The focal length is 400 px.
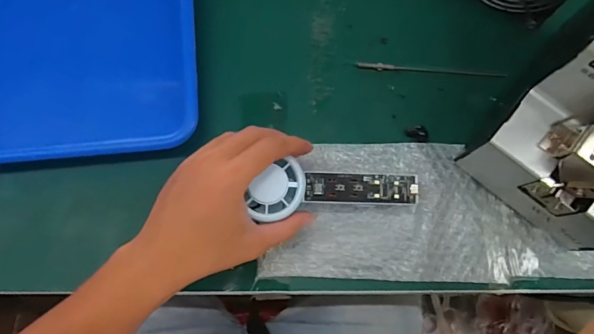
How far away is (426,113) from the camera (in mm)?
390

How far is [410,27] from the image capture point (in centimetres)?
41.6

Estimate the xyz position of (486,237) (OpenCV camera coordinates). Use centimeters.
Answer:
(17.0, 6.3, 36.2)

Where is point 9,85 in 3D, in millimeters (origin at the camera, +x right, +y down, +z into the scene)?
(-317, -90, 446)

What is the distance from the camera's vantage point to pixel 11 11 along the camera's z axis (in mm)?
443

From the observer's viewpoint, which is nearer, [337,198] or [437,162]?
[337,198]

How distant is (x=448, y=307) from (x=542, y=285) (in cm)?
73.1

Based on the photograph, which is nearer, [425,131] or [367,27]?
[425,131]

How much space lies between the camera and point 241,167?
10.86 inches

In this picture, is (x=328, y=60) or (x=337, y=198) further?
(x=328, y=60)

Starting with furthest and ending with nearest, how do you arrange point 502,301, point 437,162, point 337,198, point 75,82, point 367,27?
1. point 502,301
2. point 75,82
3. point 367,27
4. point 437,162
5. point 337,198

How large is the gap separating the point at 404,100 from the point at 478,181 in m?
0.102

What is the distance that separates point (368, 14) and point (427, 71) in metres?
0.086

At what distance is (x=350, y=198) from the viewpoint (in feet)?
1.091

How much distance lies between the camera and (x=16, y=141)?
1.437ft

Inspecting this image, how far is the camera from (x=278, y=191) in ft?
1.021

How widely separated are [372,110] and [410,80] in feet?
0.160

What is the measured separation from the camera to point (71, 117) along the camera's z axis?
49.2 cm

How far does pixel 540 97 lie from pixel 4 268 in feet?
1.575

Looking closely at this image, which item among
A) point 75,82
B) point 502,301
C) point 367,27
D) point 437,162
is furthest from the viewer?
point 502,301

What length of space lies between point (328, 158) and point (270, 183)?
0.278 ft

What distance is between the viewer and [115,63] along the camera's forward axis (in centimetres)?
52.5

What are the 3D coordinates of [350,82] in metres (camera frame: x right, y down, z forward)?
(0.053, -0.083, 0.397)
